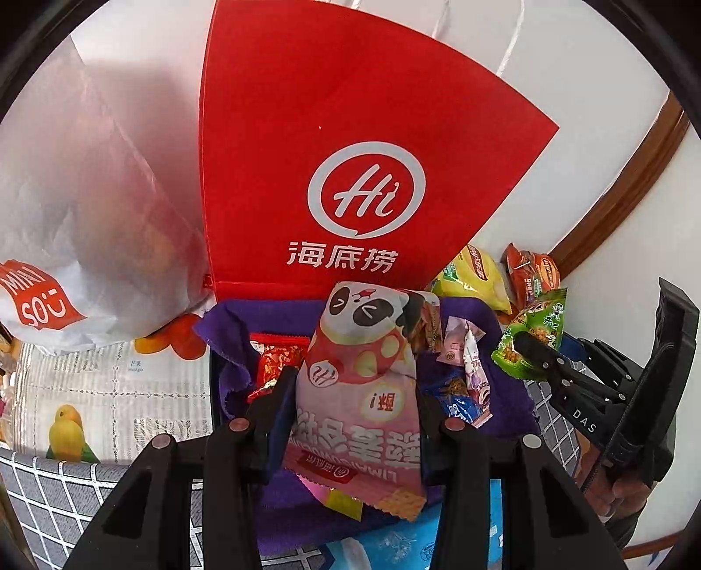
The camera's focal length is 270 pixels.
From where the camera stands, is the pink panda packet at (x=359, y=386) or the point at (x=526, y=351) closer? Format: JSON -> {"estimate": "pink panda packet at (x=359, y=386)"}
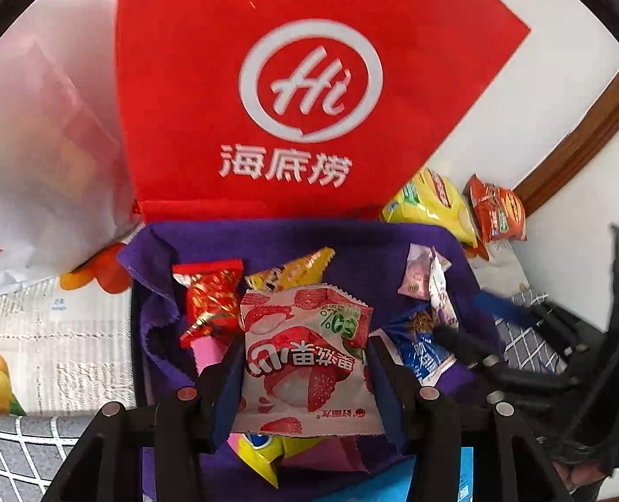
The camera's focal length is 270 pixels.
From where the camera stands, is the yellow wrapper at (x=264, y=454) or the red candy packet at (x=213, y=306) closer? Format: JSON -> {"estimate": "yellow wrapper"}
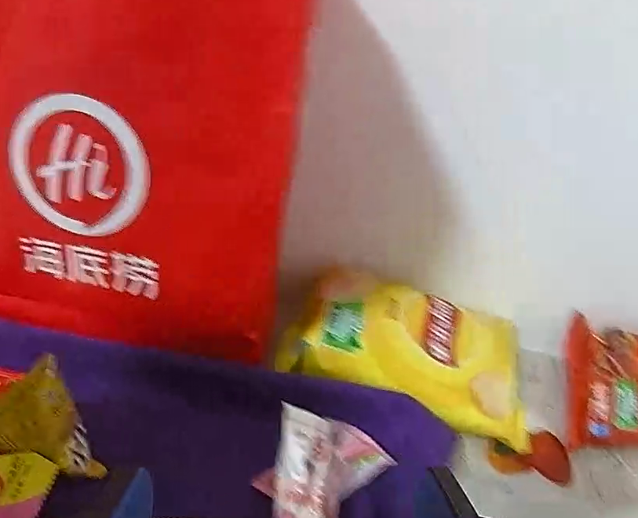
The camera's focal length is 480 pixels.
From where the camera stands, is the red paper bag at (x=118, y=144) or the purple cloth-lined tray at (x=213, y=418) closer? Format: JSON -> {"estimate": "red paper bag"}
